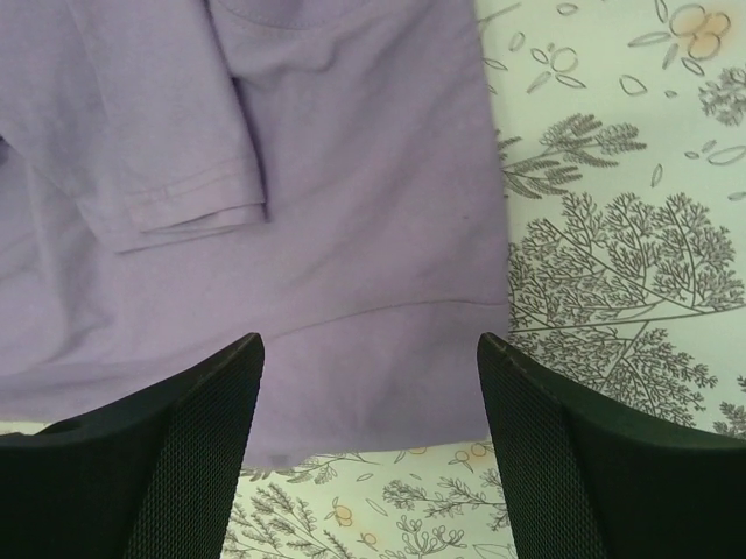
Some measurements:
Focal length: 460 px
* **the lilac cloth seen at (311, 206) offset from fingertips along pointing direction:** 3 inches
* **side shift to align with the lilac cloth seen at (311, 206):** 1 inch left
